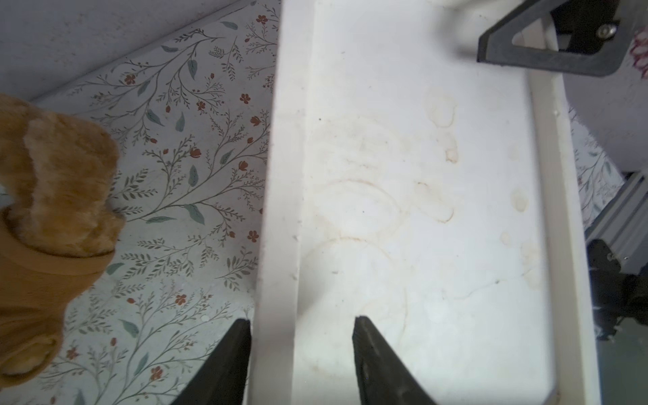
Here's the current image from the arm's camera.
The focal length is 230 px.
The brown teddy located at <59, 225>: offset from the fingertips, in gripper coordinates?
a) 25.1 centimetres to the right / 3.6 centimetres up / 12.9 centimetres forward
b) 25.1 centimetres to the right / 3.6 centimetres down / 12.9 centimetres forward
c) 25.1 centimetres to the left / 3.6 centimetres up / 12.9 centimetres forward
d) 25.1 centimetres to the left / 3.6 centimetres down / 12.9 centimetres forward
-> d
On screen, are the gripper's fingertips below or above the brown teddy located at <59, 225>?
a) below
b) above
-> a
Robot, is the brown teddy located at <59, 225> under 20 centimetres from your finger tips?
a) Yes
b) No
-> b
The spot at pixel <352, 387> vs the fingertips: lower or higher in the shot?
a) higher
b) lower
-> b
